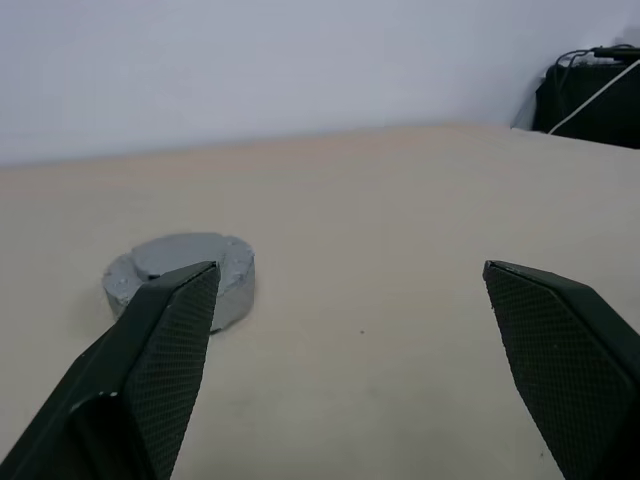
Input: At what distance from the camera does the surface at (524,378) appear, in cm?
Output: approx. 8.4 centimeters
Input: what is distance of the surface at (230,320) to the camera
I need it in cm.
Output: approx. 23.6 centimeters
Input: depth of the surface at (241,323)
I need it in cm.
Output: approx. 24.2 centimeters
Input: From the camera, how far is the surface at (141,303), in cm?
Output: approx. 7.2 centimeters
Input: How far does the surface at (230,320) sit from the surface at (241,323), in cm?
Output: approx. 0.9 centimeters
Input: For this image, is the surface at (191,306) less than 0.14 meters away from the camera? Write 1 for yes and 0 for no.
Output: 1
